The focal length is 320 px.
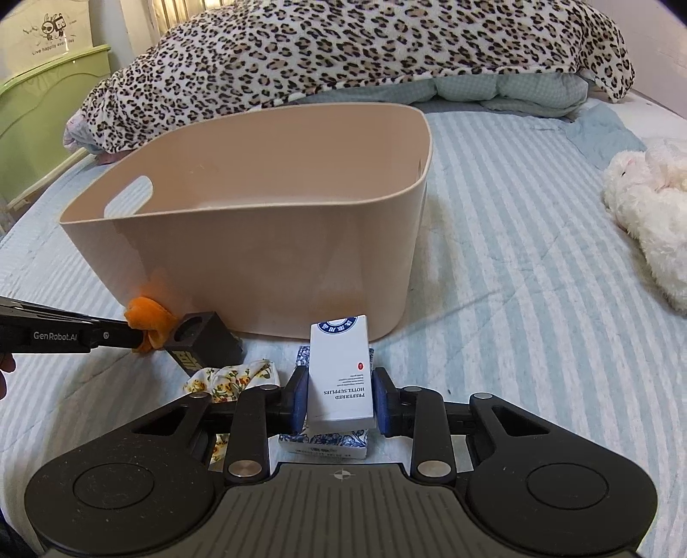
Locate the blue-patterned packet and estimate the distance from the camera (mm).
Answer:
(324, 442), 151 mm

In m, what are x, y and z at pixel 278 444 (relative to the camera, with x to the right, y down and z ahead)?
(-0.037, 0.081, 0.166)

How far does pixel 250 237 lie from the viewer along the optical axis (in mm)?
149

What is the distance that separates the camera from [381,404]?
0.10 m

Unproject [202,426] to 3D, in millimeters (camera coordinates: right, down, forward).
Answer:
(-38, 34, 77)

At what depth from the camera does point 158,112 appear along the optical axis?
0.59m

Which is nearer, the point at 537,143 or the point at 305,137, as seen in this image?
the point at 305,137

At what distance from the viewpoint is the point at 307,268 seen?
163 millimetres

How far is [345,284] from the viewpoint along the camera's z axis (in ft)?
0.56

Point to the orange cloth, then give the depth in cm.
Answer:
(148,320), 20.9 cm

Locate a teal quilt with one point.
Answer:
(507, 90)

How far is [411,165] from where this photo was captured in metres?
0.26

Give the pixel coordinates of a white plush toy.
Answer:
(649, 223)

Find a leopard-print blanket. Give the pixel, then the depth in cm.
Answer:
(344, 52), 48.7 cm

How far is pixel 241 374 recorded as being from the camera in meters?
0.18

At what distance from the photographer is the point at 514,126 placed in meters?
0.47

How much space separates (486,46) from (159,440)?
2.387ft

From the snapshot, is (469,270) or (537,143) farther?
(537,143)

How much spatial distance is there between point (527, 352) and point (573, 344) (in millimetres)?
42

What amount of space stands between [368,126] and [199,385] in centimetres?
26.4

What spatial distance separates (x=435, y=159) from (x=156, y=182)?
36.0 cm

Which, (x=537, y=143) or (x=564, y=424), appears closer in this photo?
(x=564, y=424)
